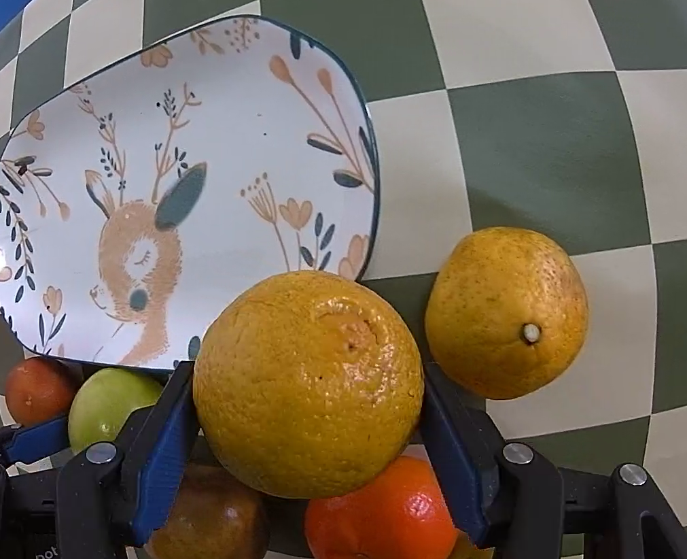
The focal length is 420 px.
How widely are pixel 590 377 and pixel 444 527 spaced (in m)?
0.085

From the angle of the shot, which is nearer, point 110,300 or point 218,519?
point 218,519

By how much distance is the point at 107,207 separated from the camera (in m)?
0.204

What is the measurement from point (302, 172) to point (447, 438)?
121mm

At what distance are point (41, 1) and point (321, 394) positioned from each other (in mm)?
393

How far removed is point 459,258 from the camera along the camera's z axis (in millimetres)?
130

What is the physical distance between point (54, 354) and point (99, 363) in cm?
4.4

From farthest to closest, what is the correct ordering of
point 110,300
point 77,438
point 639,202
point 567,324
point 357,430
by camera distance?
point 110,300, point 77,438, point 639,202, point 567,324, point 357,430

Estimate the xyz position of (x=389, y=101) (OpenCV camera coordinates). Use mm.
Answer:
(21, -75, 166)

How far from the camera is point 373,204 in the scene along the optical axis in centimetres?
14.3

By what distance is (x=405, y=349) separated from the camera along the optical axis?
10.0cm

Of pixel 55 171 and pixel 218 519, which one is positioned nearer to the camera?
pixel 218 519

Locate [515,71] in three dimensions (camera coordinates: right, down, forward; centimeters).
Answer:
(7.4, -8.6, 15.0)

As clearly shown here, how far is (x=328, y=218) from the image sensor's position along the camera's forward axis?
0.164 m

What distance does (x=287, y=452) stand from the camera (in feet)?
0.282

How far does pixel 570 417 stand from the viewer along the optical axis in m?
0.155

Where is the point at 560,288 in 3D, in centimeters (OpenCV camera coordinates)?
(6.4, 0.3, 11.2)

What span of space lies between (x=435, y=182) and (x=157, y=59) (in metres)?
0.144

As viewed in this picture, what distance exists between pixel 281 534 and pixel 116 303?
157 millimetres

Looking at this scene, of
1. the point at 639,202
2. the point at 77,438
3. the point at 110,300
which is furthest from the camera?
the point at 110,300

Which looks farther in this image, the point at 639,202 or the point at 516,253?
the point at 639,202

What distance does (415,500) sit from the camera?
13.7 cm

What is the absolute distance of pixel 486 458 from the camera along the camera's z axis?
77 mm
